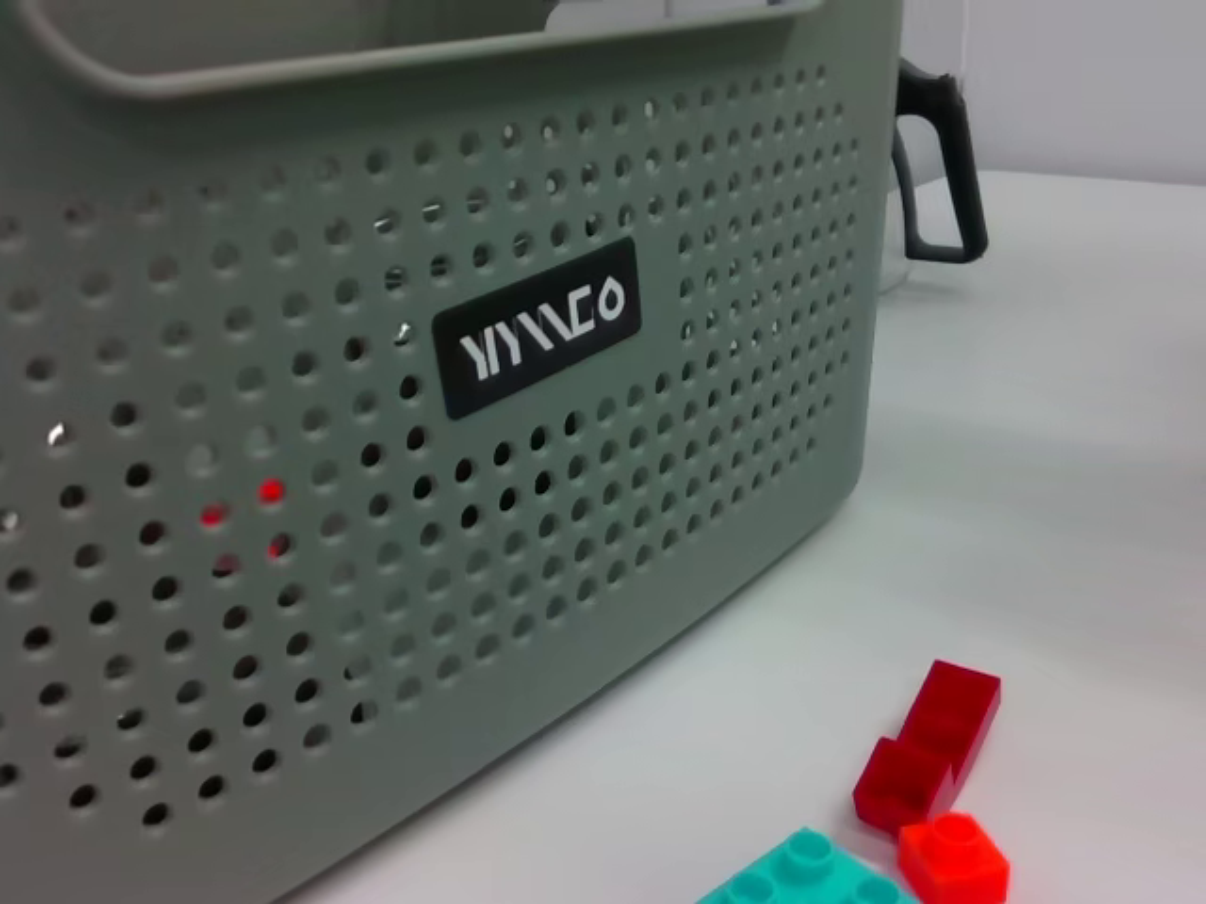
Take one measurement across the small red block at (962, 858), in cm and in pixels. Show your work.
Actual size ≈ 2.0 cm
Edges: (899, 858), (1005, 858)
Size in the image = 1005 - 899 = 106 px
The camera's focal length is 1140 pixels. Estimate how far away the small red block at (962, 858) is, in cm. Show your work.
Depth = focal length × actual size / size in the image = 1140 × 2.0 / 106 = 21.5 cm
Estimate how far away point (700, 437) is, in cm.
28.2
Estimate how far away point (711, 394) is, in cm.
28.6
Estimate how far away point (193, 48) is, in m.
0.418
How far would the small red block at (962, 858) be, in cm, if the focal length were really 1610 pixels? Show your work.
Depth = focal length × actual size / size in the image = 1610 × 2.0 / 106 = 30.4 cm
